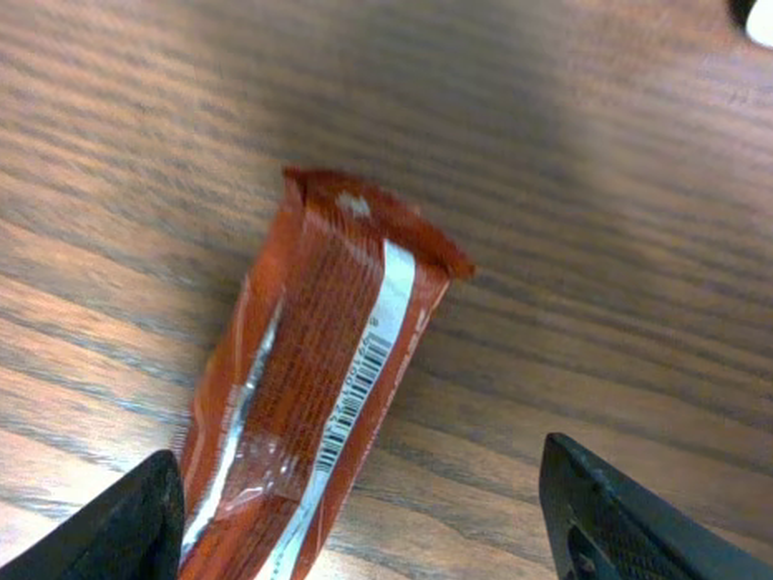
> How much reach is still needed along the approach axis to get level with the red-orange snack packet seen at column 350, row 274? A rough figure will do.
The red-orange snack packet seen at column 350, row 274 is 3 centimetres ahead.
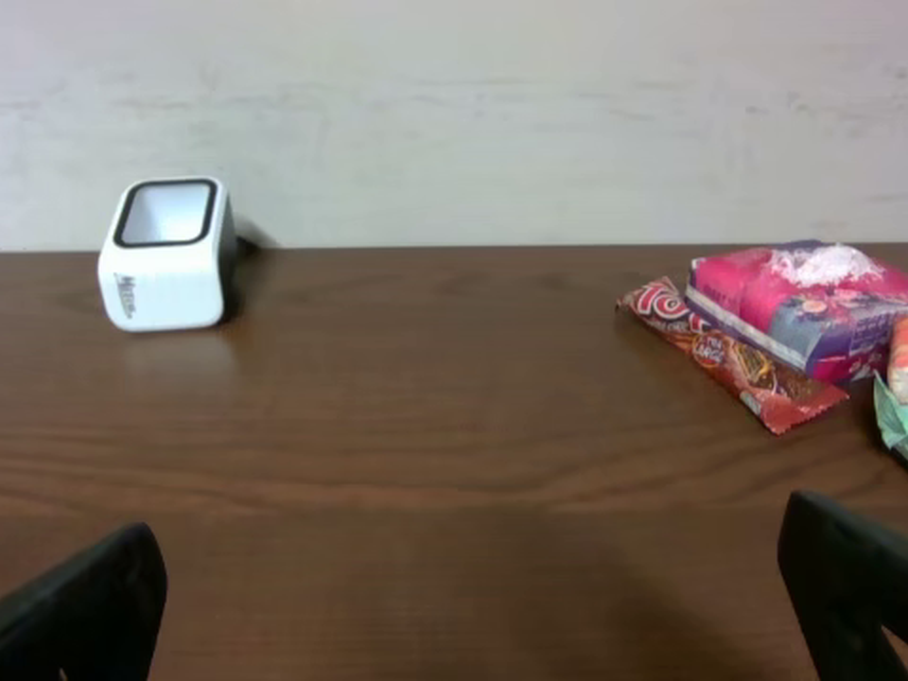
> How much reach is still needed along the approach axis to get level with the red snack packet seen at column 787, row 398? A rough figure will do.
The red snack packet seen at column 787, row 398 is 25 centimetres ahead.
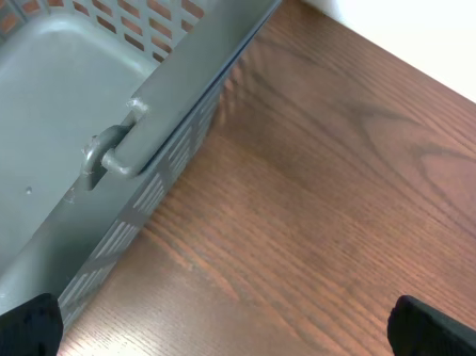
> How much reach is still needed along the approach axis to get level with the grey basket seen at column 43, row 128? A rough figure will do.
The grey basket seen at column 43, row 128 is 30 centimetres ahead.
